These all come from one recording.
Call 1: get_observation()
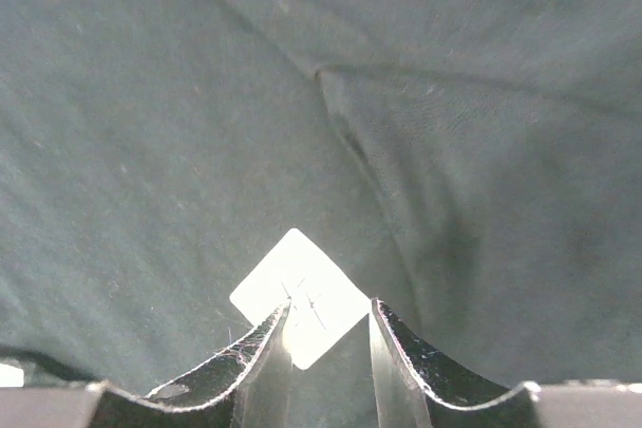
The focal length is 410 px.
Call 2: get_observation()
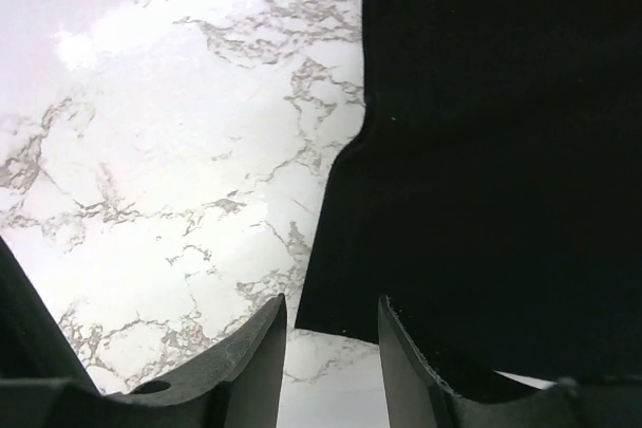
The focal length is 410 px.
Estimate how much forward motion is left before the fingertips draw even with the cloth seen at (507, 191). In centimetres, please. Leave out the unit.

4.2

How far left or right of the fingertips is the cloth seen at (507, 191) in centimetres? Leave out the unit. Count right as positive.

6.9

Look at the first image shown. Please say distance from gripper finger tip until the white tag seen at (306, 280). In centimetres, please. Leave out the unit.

4.4

